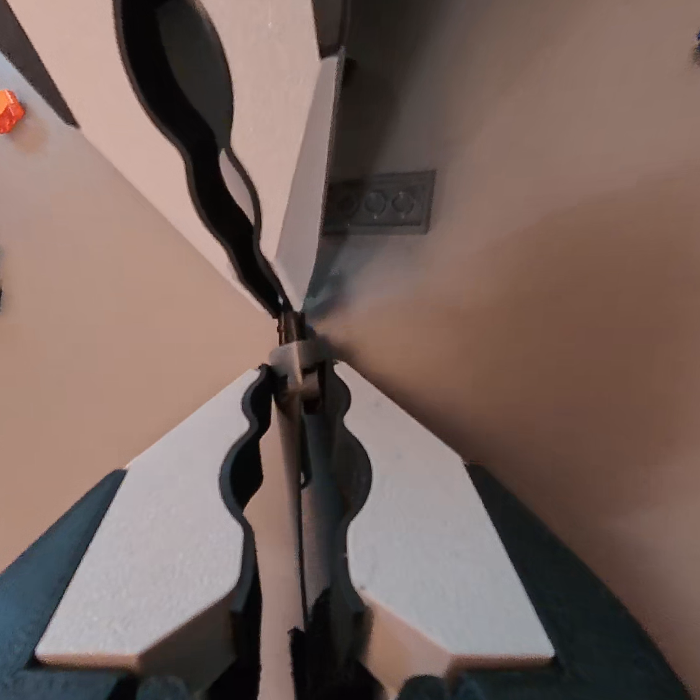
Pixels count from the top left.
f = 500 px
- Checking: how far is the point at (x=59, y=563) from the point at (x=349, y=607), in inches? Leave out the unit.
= 1.7
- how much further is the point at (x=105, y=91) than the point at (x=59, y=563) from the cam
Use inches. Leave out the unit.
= 1.7
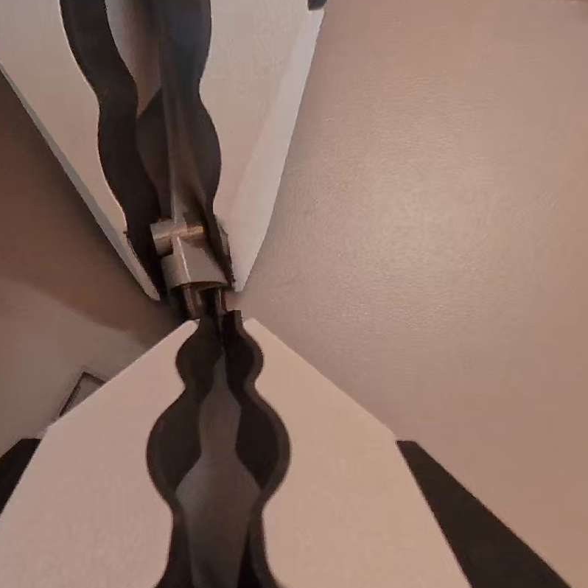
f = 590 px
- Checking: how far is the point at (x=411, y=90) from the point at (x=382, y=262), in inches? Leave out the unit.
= 2.1
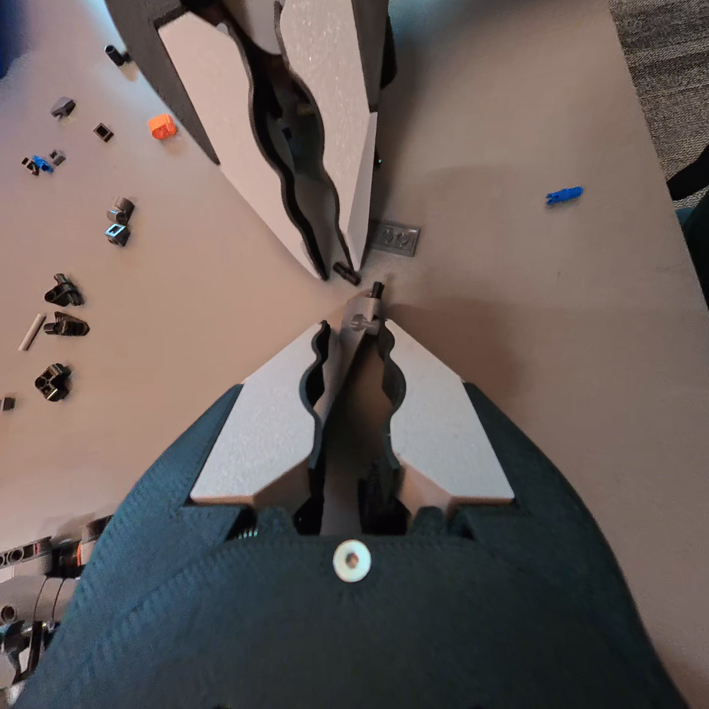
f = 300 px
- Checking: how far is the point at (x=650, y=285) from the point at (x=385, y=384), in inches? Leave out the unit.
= 5.5
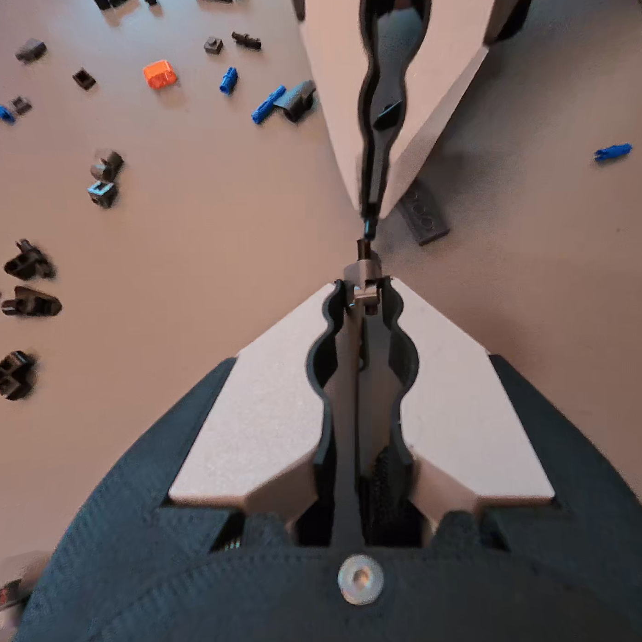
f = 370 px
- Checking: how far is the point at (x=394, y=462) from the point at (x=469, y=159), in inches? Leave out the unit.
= 6.4
